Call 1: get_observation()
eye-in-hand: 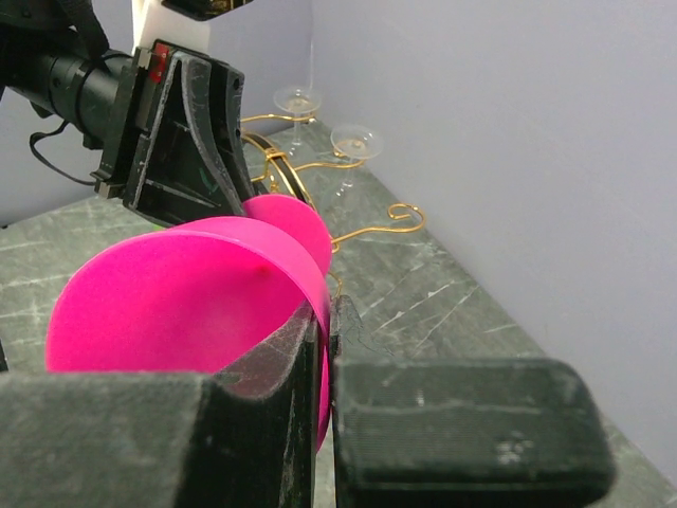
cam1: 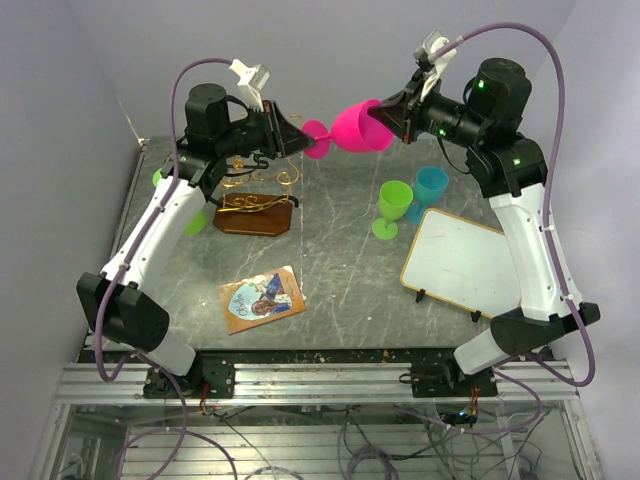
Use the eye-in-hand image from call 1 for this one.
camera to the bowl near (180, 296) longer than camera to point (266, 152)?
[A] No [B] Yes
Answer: [A] No
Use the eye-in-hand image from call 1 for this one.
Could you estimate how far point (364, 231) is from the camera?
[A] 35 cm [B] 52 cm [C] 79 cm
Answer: [C] 79 cm
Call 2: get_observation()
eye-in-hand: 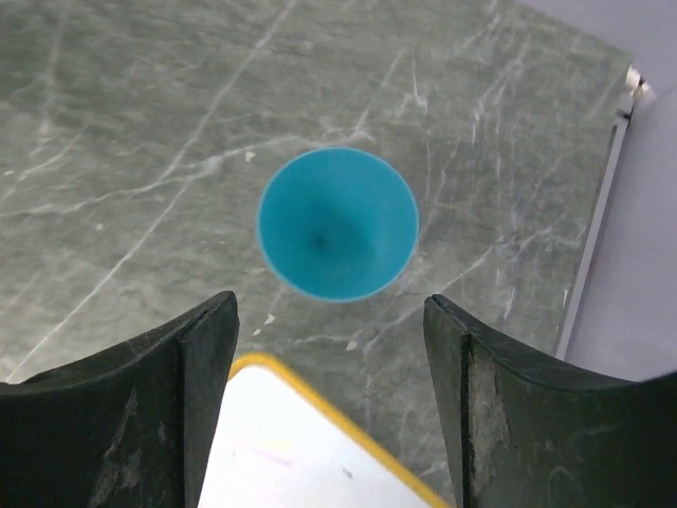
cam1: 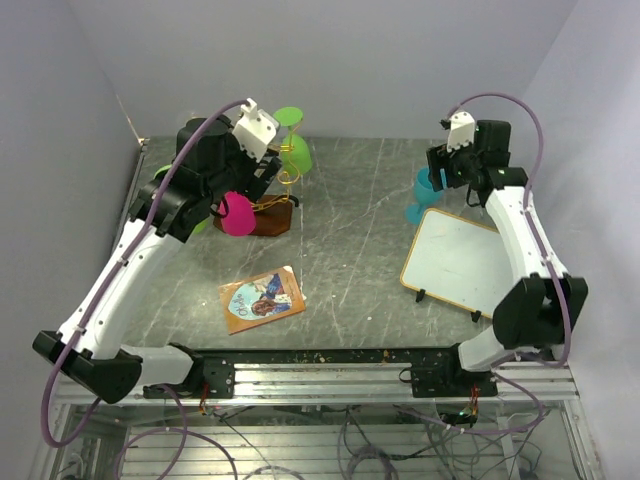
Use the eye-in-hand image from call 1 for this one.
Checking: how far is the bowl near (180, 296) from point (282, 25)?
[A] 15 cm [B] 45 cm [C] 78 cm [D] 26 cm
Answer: [C] 78 cm
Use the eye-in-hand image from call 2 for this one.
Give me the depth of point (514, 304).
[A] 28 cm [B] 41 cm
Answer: [B] 41 cm
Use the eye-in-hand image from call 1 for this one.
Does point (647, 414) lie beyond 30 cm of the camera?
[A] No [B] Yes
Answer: [B] Yes
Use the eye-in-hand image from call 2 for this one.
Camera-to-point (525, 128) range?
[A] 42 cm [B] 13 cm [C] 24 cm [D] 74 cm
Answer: [A] 42 cm
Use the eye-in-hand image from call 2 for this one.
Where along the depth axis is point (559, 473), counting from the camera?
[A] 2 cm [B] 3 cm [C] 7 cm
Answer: [C] 7 cm
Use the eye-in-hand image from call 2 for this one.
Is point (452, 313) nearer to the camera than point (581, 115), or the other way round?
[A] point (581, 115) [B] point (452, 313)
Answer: [B] point (452, 313)
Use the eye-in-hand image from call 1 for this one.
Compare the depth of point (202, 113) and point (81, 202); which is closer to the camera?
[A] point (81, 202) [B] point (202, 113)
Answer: [B] point (202, 113)
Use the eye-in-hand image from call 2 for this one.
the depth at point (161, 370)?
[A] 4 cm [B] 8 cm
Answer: [B] 8 cm
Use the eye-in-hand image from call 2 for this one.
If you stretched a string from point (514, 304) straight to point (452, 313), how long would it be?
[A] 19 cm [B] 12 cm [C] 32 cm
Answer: [C] 32 cm
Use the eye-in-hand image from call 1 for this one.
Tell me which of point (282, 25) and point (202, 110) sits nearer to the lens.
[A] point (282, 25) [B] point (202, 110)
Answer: [B] point (202, 110)
